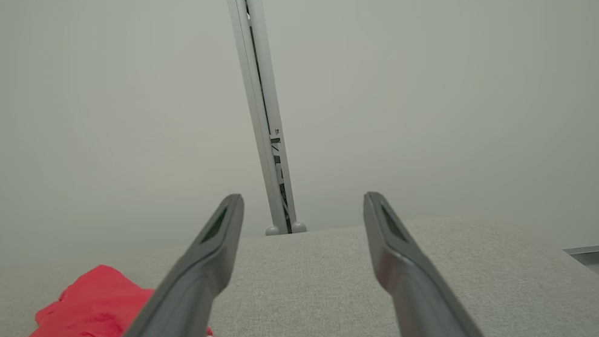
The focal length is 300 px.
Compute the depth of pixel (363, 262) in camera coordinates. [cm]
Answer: roughly 40.6 centimetres
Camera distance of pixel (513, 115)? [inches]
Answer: roughly 26.8 inches
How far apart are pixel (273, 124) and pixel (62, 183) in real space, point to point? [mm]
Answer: roughly 586 millimetres
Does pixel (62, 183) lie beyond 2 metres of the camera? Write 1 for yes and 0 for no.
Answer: 0
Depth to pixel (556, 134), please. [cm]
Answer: roughly 68.8 centimetres
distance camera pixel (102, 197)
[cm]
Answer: roughly 79.3 centimetres
